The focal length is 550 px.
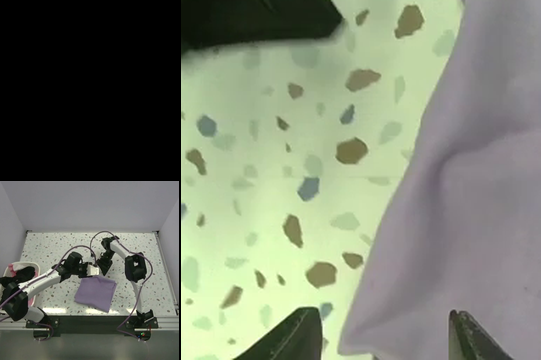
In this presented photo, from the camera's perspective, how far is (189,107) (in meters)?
0.356

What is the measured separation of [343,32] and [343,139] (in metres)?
0.061

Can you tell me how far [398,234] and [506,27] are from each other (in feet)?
0.396

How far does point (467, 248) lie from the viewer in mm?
273

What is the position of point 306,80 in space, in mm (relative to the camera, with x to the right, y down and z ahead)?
(-31, -57, 327)

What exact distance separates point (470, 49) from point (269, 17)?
105 mm

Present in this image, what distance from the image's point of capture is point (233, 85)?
346 mm

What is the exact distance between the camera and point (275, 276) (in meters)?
0.319

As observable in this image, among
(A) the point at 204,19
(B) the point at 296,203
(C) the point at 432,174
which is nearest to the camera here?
(A) the point at 204,19

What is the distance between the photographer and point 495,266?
0.269 meters

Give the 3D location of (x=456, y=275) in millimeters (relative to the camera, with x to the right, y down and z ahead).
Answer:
(49, 49, 274)

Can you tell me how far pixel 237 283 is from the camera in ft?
1.076

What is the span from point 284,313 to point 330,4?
0.169 m

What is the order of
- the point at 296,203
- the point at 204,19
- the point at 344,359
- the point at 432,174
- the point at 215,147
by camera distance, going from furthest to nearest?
the point at 215,147
the point at 296,203
the point at 344,359
the point at 432,174
the point at 204,19

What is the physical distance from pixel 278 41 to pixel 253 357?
17.2cm

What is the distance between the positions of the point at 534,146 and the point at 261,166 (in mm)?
158

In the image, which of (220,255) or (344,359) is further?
(220,255)

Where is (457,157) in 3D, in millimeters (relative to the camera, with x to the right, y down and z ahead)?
(49, -11, 278)

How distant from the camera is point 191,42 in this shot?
0.221 m

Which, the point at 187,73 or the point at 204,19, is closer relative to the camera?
the point at 204,19

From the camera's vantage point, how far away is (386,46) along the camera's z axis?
31.0cm

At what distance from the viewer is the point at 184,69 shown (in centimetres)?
36.1
